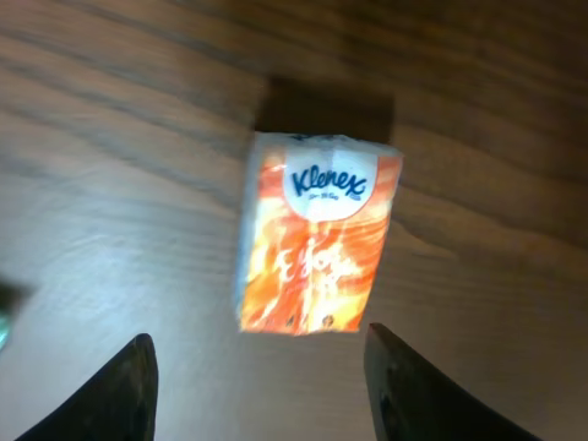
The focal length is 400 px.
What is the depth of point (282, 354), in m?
0.195
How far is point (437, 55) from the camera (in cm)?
15.4
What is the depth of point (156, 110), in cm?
14.8
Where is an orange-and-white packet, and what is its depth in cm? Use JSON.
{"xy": [321, 178], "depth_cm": 13.3}
